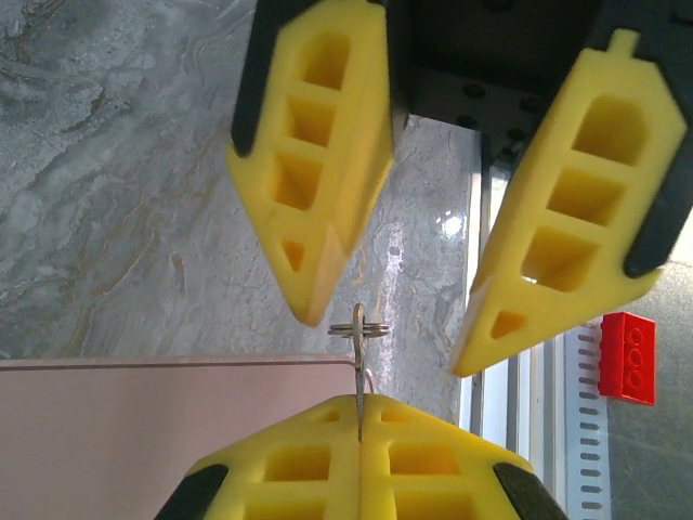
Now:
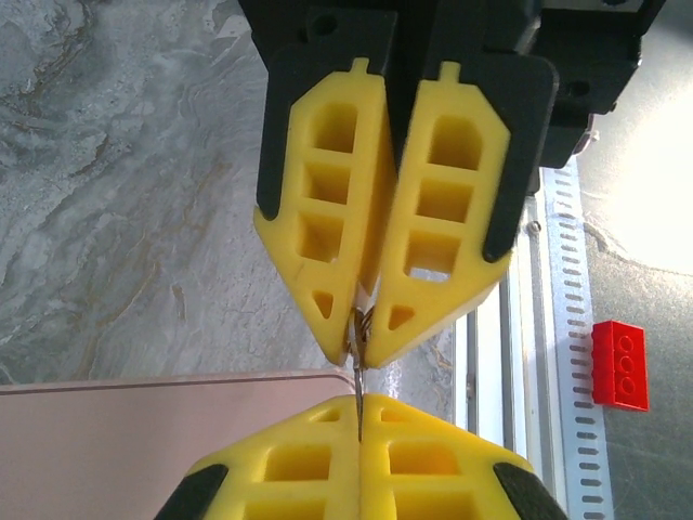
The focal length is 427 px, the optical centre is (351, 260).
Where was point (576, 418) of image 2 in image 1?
[580, 409]
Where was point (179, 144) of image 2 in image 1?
[181, 103]
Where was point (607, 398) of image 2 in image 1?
[614, 390]
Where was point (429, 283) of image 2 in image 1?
moved
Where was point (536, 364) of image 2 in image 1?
[544, 352]
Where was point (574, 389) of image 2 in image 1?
[580, 379]
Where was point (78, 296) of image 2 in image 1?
[70, 262]
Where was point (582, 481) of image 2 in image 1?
[582, 471]
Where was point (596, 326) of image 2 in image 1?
[606, 317]
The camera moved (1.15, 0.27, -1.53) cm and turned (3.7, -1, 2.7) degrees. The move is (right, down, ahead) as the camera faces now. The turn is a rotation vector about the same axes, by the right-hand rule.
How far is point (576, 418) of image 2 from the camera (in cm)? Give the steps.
In image 1: (580, 409)
Lens distortion: small
Without the rotation = (580, 409) rotated by (-3.7, 1, -2.7) degrees = (603, 431)
Parallax in x = 603 - 576 = 27 px
Pixels from centre = 603 - 351 = 252 px
Depth = (focal length · move right - pixels from centre · move ahead) / parallax = (427 · 1.15 - 252 · (-1.53)) / 27 = (491.05 - (-385.56)) / 27 = 876.61 / 27 = 32.5 cm
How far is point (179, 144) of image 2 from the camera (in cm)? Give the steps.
In image 1: (181, 103)
Lens distortion: small
Without the rotation = (181, 103) rotated by (-3.7, 1, -2.7) degrees = (187, 142)
Parallax in x = 187 - 179 = 8 px, too small to triangulate
Estimated depth ≈ 31.0 cm
